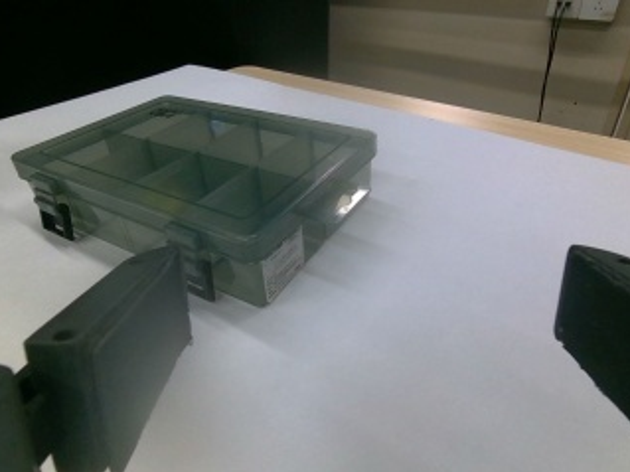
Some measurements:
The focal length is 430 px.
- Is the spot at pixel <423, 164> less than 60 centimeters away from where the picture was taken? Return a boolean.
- True
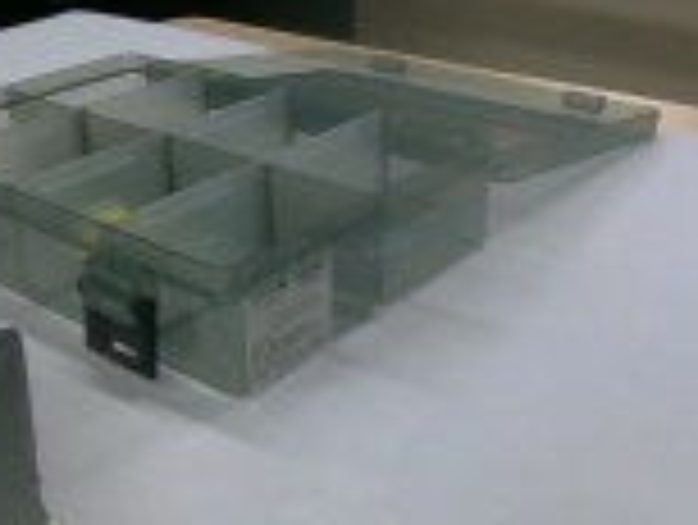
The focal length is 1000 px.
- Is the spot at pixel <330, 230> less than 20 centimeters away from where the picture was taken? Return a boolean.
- False
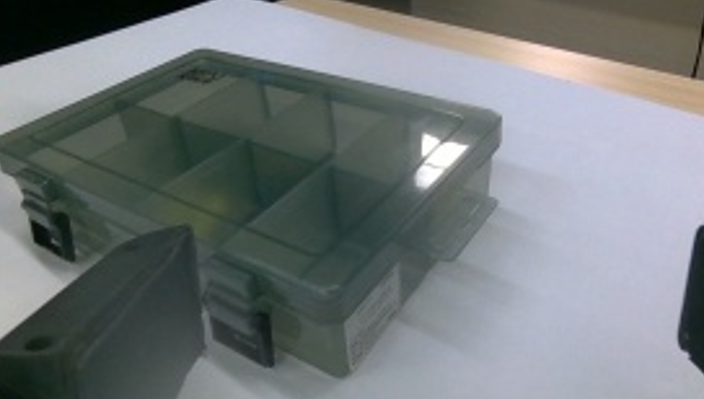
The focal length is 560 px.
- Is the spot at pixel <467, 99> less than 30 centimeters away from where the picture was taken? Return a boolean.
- False
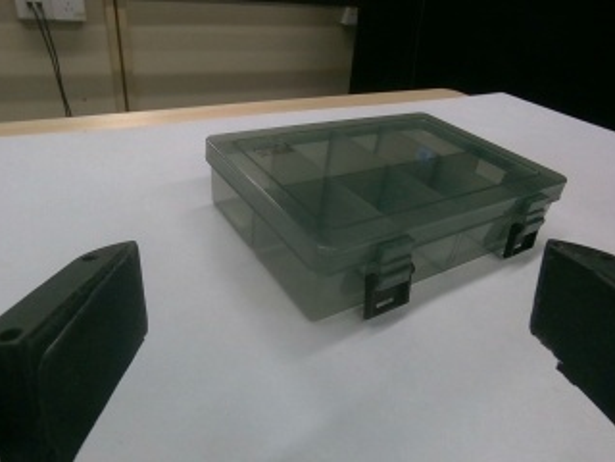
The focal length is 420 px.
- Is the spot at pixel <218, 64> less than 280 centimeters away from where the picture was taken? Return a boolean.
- True
